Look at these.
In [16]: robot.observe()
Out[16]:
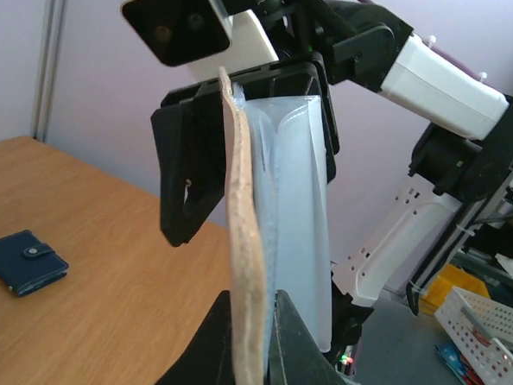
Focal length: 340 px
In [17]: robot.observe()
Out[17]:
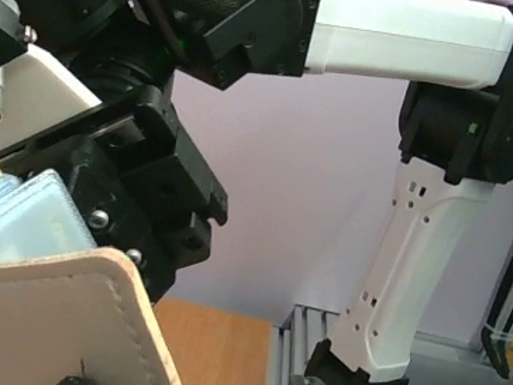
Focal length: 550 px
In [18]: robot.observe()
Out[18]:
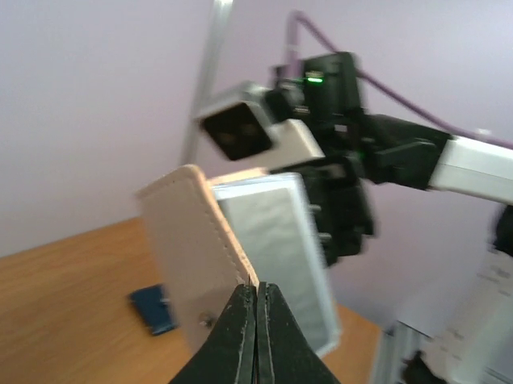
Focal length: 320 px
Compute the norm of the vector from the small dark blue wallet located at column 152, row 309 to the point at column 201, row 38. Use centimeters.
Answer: Estimated: 65.5 centimeters.
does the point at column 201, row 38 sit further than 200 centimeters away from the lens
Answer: No
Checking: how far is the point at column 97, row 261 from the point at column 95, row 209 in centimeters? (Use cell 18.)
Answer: It comes to 14.9 centimeters.
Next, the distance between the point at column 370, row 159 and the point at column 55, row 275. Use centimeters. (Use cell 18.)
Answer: It's about 61.4 centimeters.
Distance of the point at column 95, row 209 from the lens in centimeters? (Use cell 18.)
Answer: About 76.0 centimeters from the camera.
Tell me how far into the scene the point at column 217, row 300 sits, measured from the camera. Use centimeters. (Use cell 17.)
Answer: Estimated at 86.6 centimeters.
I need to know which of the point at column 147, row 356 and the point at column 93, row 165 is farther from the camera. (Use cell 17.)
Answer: The point at column 93, row 165 is further.
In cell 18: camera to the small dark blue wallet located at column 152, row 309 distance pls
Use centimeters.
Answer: It's roughly 57.4 centimeters from the lens.
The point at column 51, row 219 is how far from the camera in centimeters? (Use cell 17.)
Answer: The point at column 51, row 219 sits about 15.7 centimeters away.
